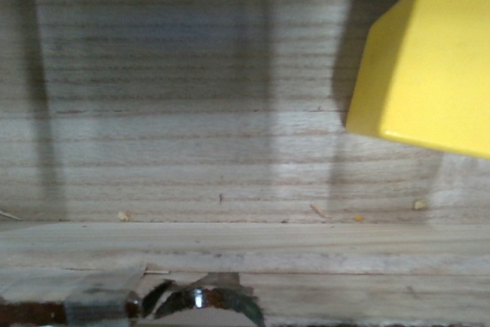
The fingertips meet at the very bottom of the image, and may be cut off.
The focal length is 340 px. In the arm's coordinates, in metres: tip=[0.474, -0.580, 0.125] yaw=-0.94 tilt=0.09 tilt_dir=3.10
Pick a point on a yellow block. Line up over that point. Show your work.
Yellow block: at (436, 86)
Going straight down, the gripper lands at: (221, 319)
Error right in the image ~ 0.081 m
Error up in the image ~ 0.104 m
Image right, in the arm's axes = (cos(yaw), sin(yaw)) = (cos(-0.94), sin(-0.94)) = (0.590, -0.808)
Image up, in the arm's axes = (-sin(yaw), cos(yaw)) = (0.808, 0.590)
Move = error right * image right + error up * image up = 0.081 * (0.590, -0.808) + 0.104 * (0.808, 0.590) = (0.132, -0.004) m
Target = tip + move = (0.474, -0.580) + (0.132, -0.004) = (0.606, -0.584) m
Length of the move = sqrt(0.132**2 + (-0.004)**2) = 0.132 m
Lined up already (within 0.02 m)? 0.132 >= 0.02, so no
